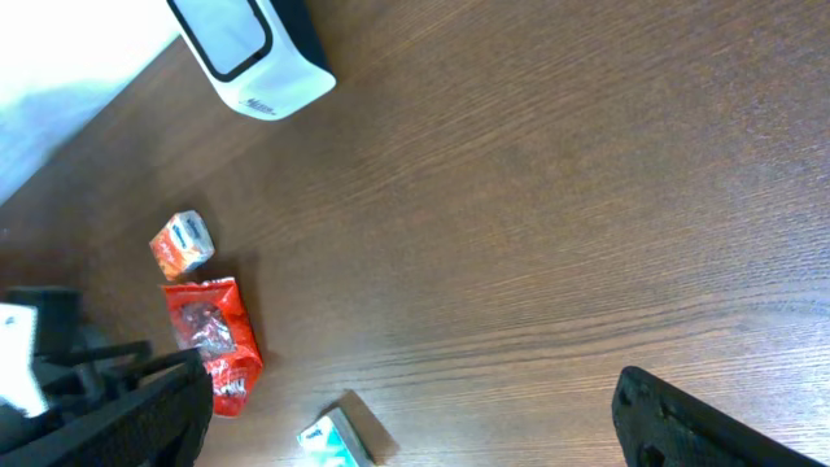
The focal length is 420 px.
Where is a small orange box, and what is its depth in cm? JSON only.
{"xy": [183, 245], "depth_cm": 46.2}
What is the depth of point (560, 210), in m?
0.304
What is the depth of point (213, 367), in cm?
45.8
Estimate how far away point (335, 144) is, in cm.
38.3
